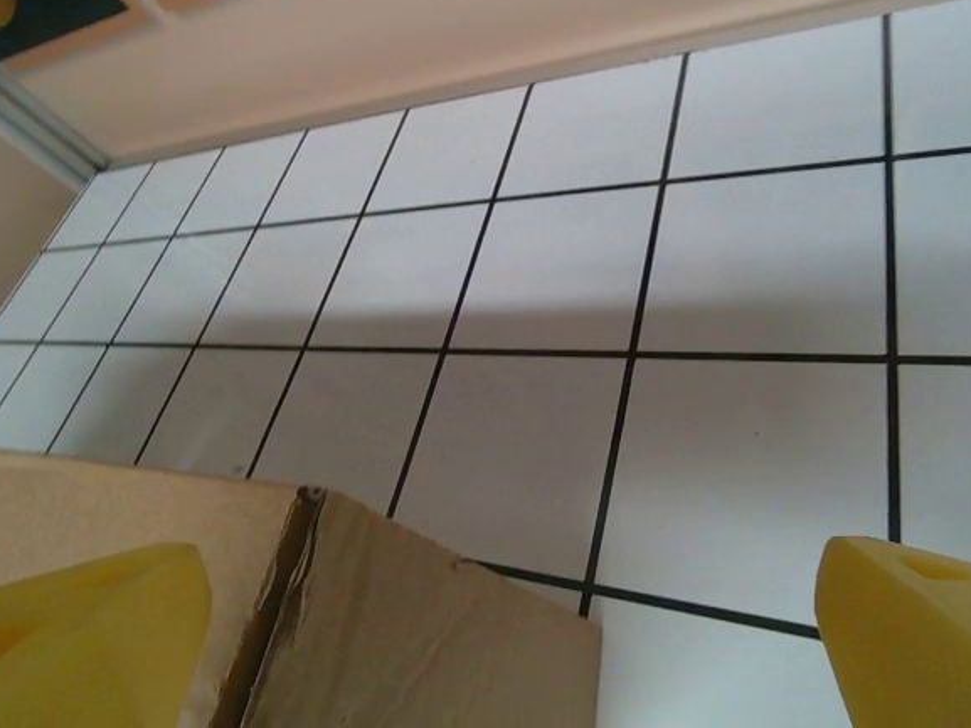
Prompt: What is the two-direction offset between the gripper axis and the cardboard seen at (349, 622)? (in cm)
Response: Go 2.8 centimeters left and 2.7 centimeters down.

